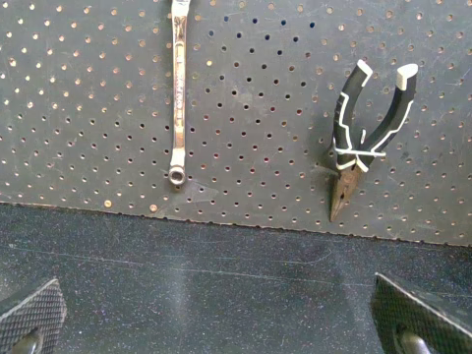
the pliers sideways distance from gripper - right by 0.119 m
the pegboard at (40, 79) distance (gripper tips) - 0.310 m
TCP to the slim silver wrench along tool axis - 0.238 m
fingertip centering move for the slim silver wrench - left by 0.043 m; up by 0.061 m
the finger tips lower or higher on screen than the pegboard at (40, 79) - lower
